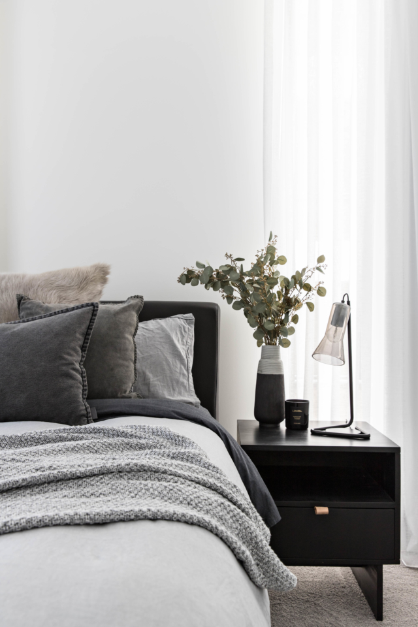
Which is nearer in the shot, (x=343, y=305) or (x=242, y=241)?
(x=343, y=305)

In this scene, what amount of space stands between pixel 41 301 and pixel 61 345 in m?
0.44

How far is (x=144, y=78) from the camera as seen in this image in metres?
2.27

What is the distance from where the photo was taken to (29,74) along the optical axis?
7.68ft

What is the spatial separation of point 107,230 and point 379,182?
1323 millimetres

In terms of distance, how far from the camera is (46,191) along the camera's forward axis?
2322 millimetres

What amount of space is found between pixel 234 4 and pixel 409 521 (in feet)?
8.23

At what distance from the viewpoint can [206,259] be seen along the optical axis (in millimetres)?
2234

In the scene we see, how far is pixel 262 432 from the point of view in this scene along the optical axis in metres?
1.76

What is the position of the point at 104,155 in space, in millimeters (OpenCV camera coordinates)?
(-529, -804, 2287)

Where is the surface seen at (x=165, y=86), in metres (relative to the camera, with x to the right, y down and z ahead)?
(-0.22, -1.14, 2.26)

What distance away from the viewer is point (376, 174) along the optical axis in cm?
206

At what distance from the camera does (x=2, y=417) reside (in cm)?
130

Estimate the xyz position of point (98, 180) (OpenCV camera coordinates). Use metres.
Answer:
(-0.56, -0.67, 2.29)

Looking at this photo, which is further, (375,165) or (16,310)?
(375,165)

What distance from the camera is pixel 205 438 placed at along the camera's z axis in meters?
1.28

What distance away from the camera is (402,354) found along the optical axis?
1955mm

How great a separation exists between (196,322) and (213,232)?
1.63 feet

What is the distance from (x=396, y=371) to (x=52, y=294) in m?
1.48

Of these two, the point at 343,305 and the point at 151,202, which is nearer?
the point at 343,305

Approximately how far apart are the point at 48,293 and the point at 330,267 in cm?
124
